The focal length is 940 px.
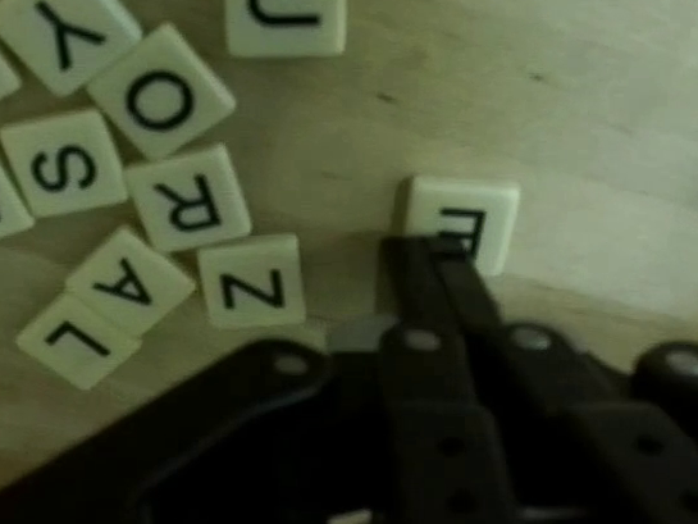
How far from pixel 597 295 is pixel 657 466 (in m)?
0.09

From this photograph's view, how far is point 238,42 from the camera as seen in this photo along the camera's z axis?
0.15 metres

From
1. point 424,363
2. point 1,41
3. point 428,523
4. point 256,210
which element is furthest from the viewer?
point 256,210

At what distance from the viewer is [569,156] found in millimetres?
167

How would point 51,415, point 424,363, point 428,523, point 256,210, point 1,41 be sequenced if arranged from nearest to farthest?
1. point 428,523
2. point 424,363
3. point 1,41
4. point 256,210
5. point 51,415

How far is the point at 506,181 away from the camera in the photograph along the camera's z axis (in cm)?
17.0

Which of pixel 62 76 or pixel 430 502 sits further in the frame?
pixel 62 76

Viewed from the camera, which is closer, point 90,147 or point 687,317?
point 90,147

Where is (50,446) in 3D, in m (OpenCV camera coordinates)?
(-0.066, 0.041, 0.205)

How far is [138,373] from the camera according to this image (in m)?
0.19

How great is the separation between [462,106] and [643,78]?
0.03 m

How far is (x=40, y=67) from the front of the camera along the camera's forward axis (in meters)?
0.15

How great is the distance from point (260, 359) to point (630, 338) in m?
0.10

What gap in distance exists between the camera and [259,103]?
158 mm

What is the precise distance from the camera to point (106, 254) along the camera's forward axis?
0.17 meters

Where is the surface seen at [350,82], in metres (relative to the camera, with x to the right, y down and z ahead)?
(0.000, -0.030, 0.157)

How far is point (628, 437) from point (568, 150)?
74 millimetres

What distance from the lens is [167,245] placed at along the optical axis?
0.556ft

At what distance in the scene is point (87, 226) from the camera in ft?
0.56

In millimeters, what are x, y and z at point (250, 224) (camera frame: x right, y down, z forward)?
(-18, -7, 172)

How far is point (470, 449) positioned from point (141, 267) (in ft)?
0.30

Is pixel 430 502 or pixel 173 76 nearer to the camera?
pixel 430 502

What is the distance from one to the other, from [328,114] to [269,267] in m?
0.03
